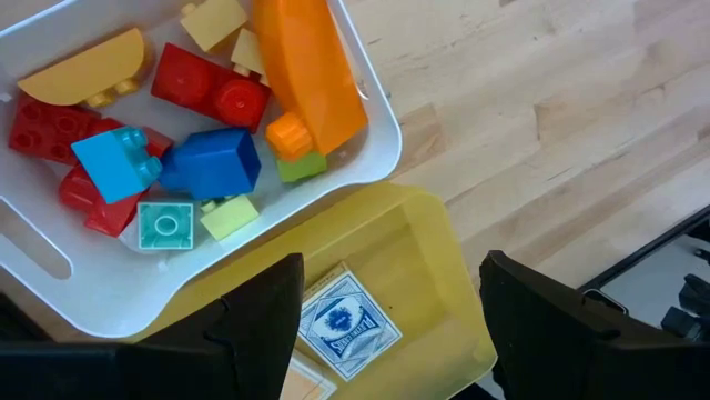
In standard pixel coordinates, does the orange block located at x=304, y=60 have a smaller x-coordinate than the blue block located at x=122, y=168?
Answer:
no
Which direction, right or left, should a viewer glance to move from the orange block located at x=304, y=60 over to the blue block located at x=122, y=168 in this picture?
Answer:
left
